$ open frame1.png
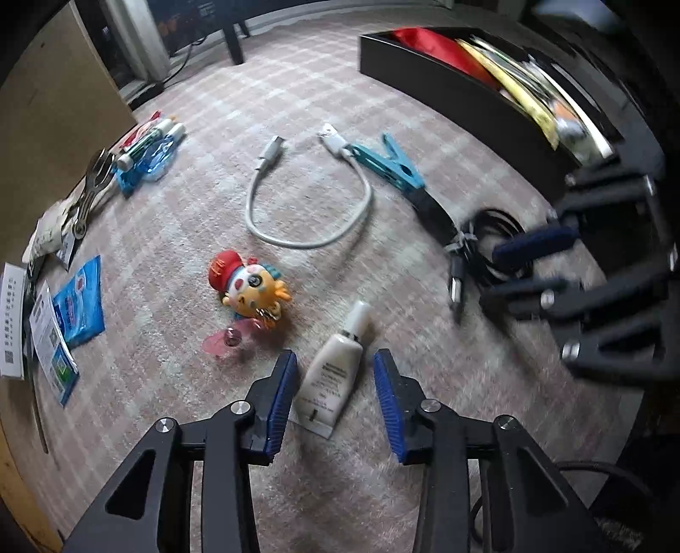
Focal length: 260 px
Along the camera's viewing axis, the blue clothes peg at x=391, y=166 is 14.9 centimeters out.
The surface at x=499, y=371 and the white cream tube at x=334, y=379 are 9.3 centimeters apart.
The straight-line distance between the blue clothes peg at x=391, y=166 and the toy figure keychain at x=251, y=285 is 10.9 centimeters.
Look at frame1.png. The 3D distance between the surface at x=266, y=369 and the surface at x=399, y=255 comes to 9.3 centimeters.
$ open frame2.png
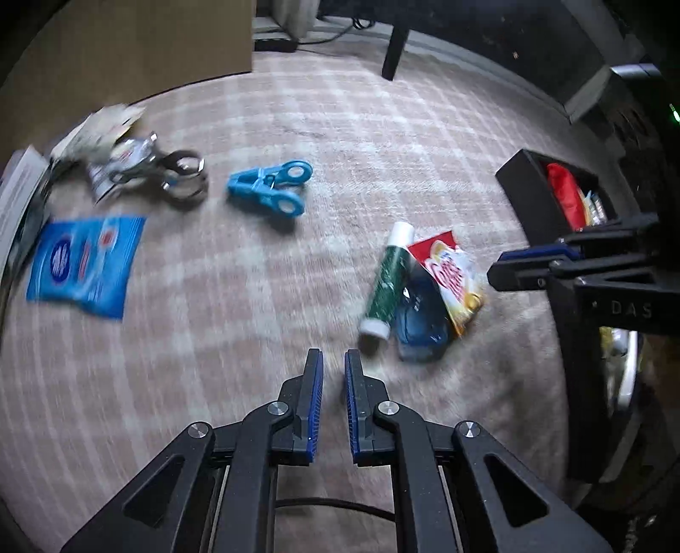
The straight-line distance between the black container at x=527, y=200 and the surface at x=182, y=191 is 26.3 centimeters.
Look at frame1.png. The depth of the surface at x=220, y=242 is 14.3 centimeters.
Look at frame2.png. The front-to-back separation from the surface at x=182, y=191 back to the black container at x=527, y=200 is 4.1 centimeters.
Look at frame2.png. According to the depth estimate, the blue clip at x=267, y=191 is 13.8 centimeters from the camera.
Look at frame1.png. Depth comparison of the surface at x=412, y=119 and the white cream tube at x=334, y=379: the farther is the surface at x=412, y=119.
